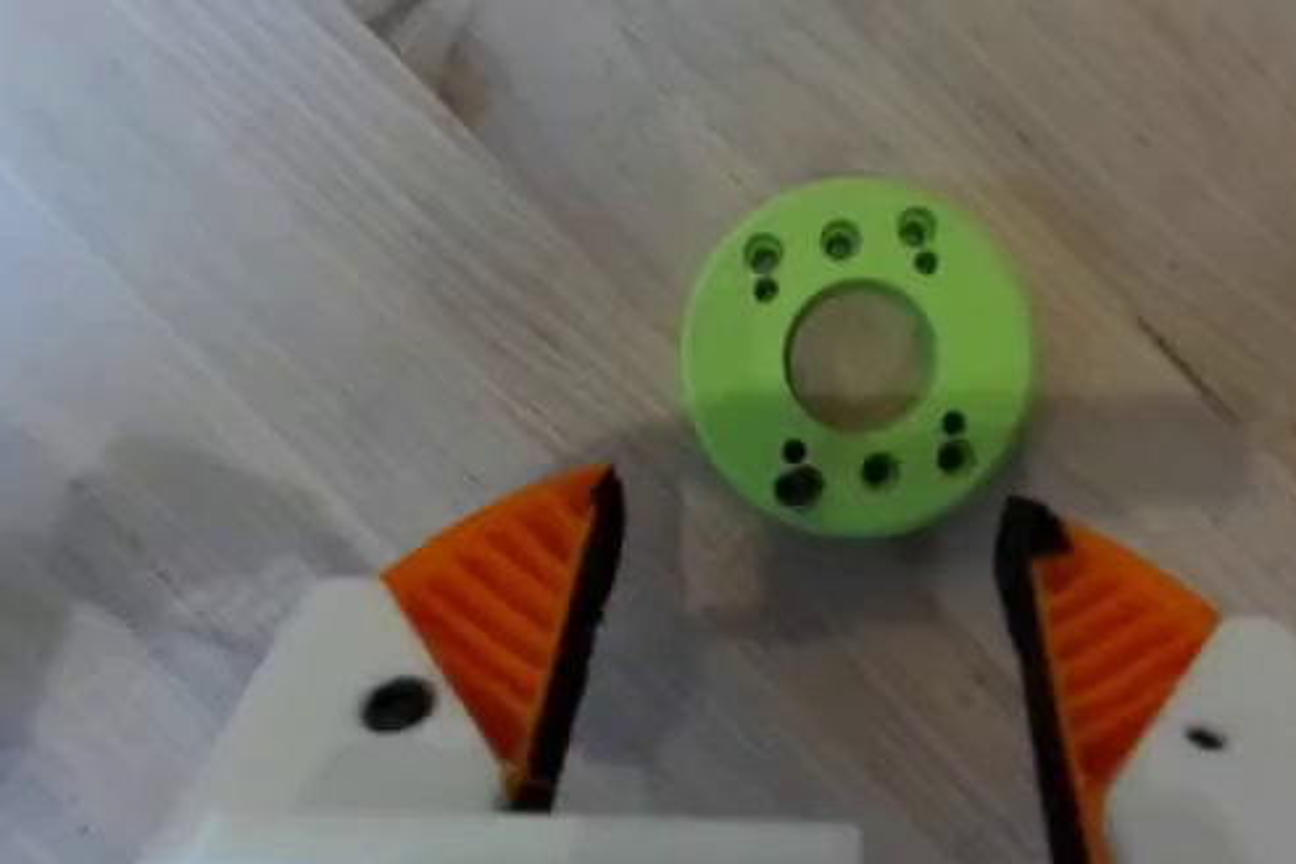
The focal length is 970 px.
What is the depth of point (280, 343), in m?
0.25
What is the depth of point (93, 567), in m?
0.25
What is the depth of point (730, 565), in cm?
25.5
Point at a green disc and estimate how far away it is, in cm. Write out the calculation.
Pixel: (852, 233)
Edges: (857, 180), (857, 536)
Apparent size = 536 - 180 = 356 px
True size ≈ 8.7 cm
Distance = focal length × true size / apparent size = 970 × 8.7 / 356 = 23.7 cm
